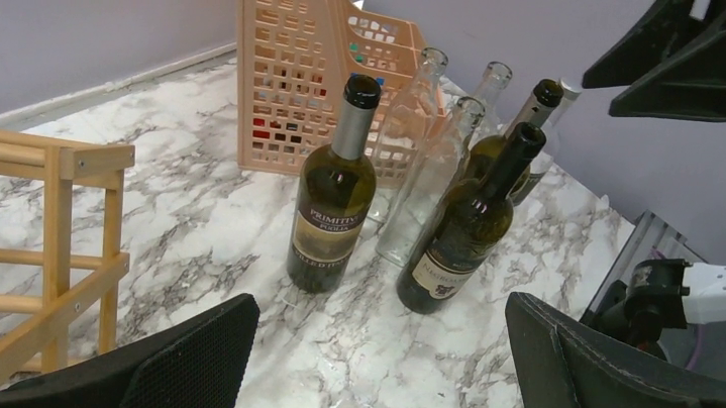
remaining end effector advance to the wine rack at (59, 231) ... 12.1 centimetres
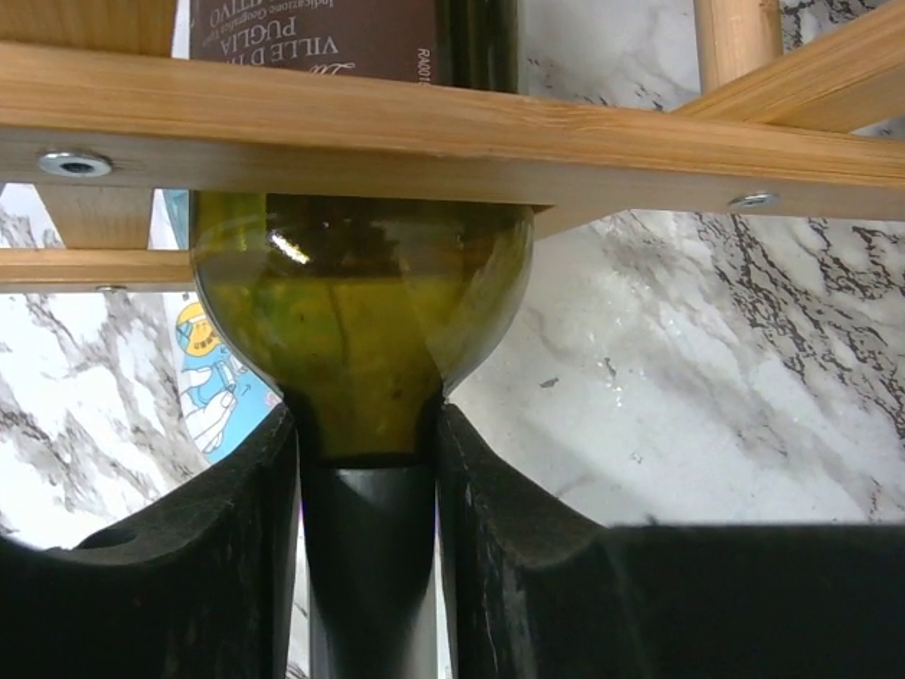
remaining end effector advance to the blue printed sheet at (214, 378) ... 7.1 centimetres
